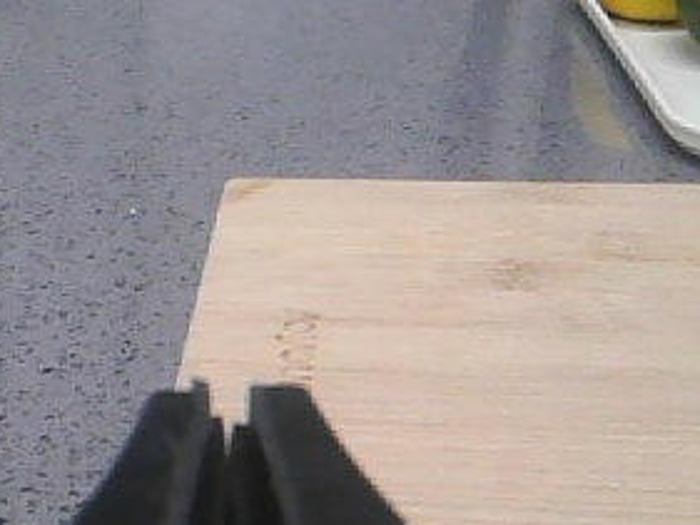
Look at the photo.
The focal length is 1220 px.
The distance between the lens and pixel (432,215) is 35 cm.
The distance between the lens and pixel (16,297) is 34 cm.
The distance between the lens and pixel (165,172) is 42 cm.
